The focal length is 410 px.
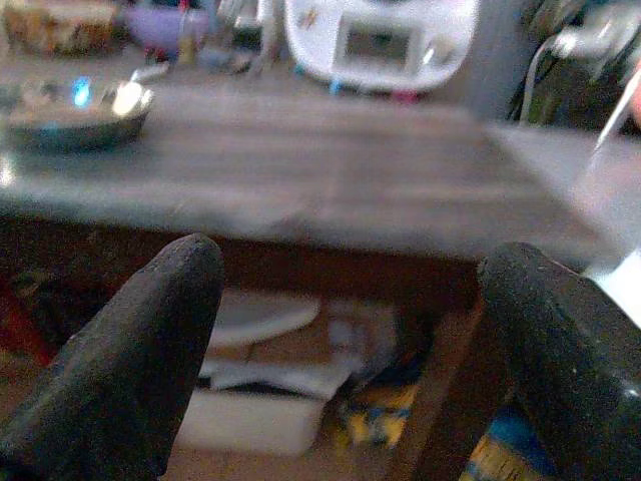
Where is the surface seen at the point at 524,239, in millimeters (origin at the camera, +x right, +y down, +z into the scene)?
(141, 3, 274)

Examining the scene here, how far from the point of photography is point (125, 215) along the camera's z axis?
268 mm

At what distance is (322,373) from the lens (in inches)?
27.45

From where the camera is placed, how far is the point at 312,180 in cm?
32.1

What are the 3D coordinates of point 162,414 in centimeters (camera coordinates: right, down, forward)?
(-2.7, 3.1, 6.9)

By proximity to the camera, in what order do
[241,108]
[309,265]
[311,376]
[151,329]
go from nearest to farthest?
[151,329] → [309,265] → [241,108] → [311,376]

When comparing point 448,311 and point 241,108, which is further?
point 241,108

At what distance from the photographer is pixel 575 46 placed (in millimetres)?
575

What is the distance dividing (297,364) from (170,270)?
66.4cm

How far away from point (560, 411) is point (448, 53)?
60.3 cm

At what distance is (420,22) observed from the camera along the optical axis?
23.04 inches

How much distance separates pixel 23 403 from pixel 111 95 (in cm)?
38.2

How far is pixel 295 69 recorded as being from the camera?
67.4 centimetres

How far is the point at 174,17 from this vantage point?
65.0 cm

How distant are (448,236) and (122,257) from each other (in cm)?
23.6

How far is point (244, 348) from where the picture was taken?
71.3cm

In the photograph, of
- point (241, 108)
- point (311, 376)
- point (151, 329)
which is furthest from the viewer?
point (311, 376)

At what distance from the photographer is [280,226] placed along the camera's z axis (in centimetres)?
26.9

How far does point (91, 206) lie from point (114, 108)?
0.14 m

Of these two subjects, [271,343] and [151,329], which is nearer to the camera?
[151,329]

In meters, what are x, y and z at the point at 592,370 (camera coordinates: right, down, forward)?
(0.042, 0.021, 0.062)
